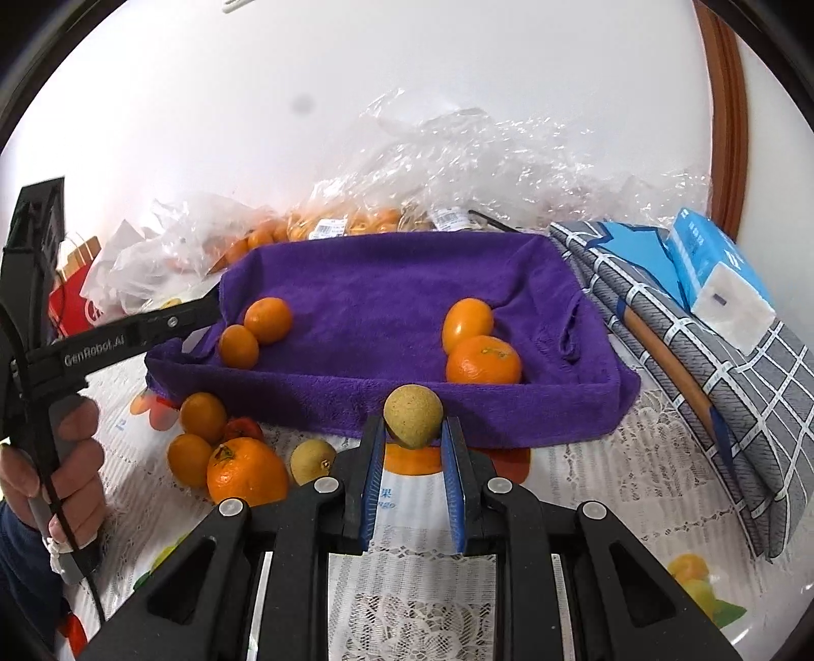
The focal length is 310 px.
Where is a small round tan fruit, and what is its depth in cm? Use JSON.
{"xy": [413, 412], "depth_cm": 11.2}
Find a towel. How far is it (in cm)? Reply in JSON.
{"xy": [369, 301], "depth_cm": 26.8}
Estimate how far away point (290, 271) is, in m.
0.322
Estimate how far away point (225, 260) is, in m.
0.390
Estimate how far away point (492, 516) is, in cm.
6.7
